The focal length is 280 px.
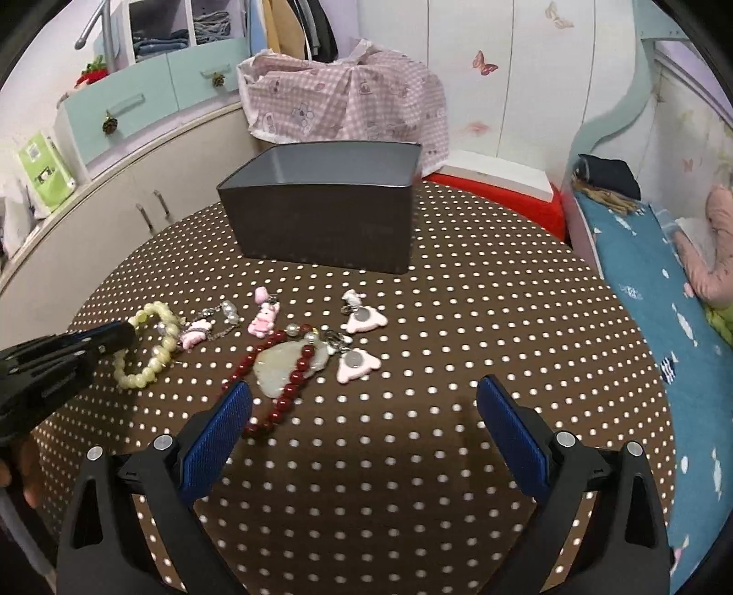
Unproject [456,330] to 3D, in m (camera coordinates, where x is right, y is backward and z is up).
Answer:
(0.058, -0.166, -0.015)

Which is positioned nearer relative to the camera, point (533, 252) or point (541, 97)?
point (533, 252)

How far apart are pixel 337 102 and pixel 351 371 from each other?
0.779 metres

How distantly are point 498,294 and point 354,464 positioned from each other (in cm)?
14.4

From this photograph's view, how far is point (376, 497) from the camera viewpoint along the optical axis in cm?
10.8

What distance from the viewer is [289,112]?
2.420 feet

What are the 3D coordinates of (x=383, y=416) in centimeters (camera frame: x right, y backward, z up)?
(1.1, -13.5, -5.6)

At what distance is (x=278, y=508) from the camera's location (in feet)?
0.344

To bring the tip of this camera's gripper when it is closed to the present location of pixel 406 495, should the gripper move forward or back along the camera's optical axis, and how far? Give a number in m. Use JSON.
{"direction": "back", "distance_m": 0.022}

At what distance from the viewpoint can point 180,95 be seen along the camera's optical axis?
1.972ft

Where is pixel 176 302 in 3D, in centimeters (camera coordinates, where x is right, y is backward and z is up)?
(-15.3, -20.1, 0.3)

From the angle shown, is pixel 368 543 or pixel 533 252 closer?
pixel 368 543

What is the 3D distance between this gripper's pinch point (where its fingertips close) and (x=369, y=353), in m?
0.033

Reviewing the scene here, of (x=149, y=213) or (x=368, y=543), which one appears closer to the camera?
(x=368, y=543)

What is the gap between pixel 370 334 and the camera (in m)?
0.169

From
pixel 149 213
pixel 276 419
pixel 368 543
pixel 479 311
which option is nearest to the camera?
pixel 368 543

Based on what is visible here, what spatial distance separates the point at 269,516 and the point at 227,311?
0.445 ft

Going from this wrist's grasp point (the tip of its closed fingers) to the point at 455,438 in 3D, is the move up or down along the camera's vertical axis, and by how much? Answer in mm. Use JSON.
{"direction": "down", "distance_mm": 29}

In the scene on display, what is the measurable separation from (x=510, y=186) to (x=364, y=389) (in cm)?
120.7

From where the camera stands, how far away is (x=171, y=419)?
134mm

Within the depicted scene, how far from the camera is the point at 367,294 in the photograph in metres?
0.190

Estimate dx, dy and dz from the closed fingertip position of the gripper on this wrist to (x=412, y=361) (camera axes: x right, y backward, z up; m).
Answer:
(0.028, -0.026, 0.005)

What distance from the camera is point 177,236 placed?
0.271 m

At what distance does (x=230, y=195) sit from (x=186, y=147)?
769 mm

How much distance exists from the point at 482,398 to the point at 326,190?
0.141 m

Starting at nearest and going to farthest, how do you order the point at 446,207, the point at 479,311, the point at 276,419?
the point at 276,419, the point at 479,311, the point at 446,207

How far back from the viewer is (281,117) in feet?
2.490
